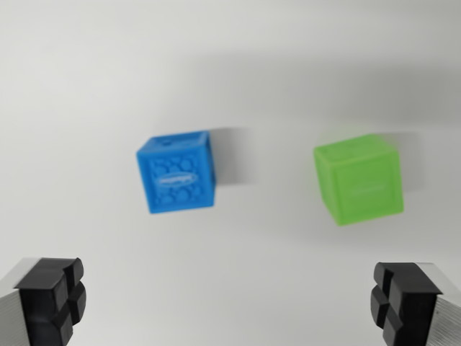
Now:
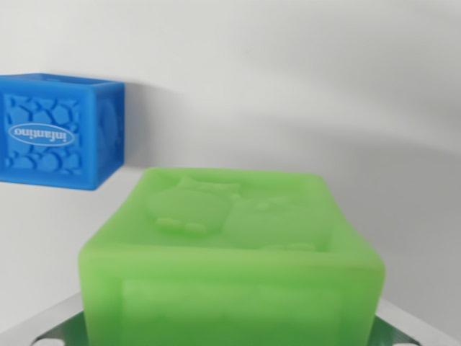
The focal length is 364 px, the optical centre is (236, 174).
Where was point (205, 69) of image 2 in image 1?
[260, 108]
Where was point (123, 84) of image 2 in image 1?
[208, 131]
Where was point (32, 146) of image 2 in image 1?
[171, 188]
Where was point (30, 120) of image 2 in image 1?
[167, 172]
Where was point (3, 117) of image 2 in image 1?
[150, 174]
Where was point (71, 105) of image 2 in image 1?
[192, 157]
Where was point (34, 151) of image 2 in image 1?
[173, 191]
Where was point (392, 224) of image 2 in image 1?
[415, 183]
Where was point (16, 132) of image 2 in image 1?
[160, 182]
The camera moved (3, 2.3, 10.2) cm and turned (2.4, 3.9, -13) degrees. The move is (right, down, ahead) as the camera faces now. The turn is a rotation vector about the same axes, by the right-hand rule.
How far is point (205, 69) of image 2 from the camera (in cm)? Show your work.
Same point in image 1: (260, 108)
Lens distortion: small
Corrected for the turn = (260, 108) rotated by (-2.4, -3.9, 13) degrees = (248, 128)
Disparity in y = 128 - 69 = 59 px
Pixels from centre = 128 - 174 = -46 px
Depth = (focal length * move down - pixels from centre * move ahead) / disparity = (364 * 2.3 - (-46) * 10.2) / 59 = (837.2 - (-469.2)) / 59 = 1306.4 / 59 = 22.1 cm
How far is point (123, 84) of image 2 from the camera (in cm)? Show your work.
Same point in image 1: (208, 131)
Lens distortion: small
Corrected for the turn = (208, 131) rotated by (-2.4, -3.9, 13) degrees = (192, 138)
Disparity in x = 192 - 123 = 69 px
Pixels from centre = 192 - 236 = -44 px
Depth = (focal length * move right - pixels from centre * move ahead) / disparity = (364 * 3 - (-44) * 10.2) / 69 = (1092 - (-448.8)) / 69 = 1540.8 / 69 = 22.3 cm
